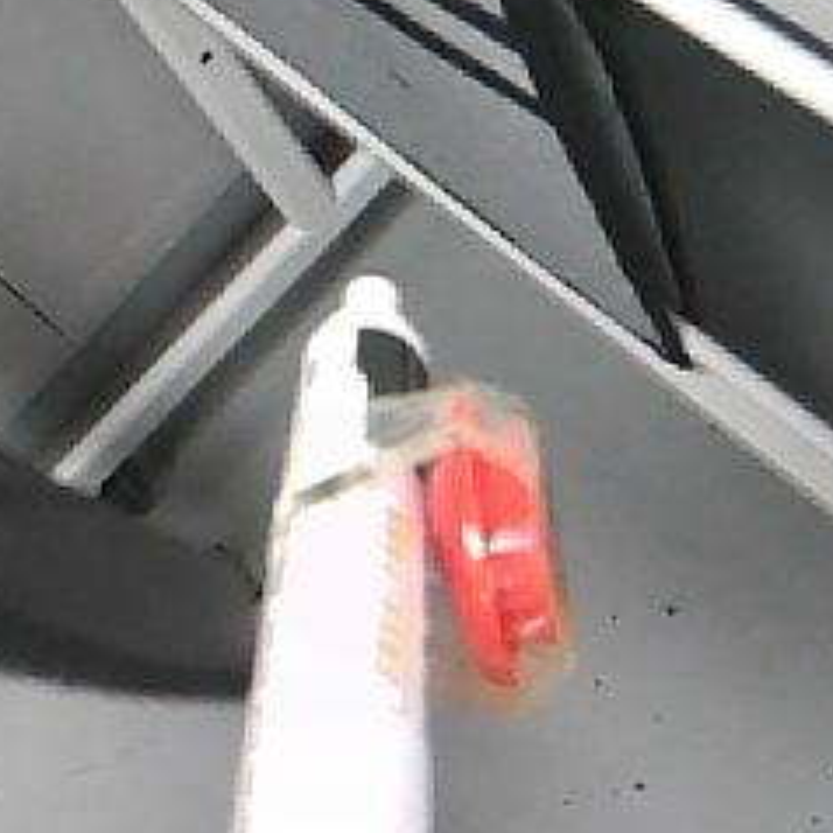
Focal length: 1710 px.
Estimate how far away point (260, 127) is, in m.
1.11
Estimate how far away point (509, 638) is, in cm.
15.7
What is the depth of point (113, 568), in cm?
15.2
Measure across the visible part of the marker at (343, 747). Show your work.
True size ≈ 1.3 cm
Edge pixels: (245, 742), (424, 752)
Size in pixels = √((424 − 245)² + (752 − 742)²) = 179 px
